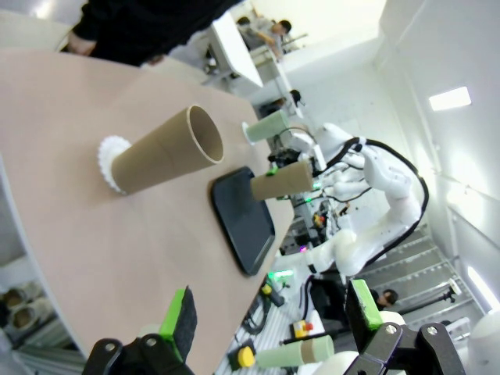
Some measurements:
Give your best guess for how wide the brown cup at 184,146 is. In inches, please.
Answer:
My estimate is 2.8 inches.
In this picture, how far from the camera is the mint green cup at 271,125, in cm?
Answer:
Its depth is about 102.5 centimetres.
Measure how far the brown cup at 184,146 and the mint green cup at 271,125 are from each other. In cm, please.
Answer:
It's about 72.8 centimetres.
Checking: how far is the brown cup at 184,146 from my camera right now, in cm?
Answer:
I'd estimate 33.8 centimetres.
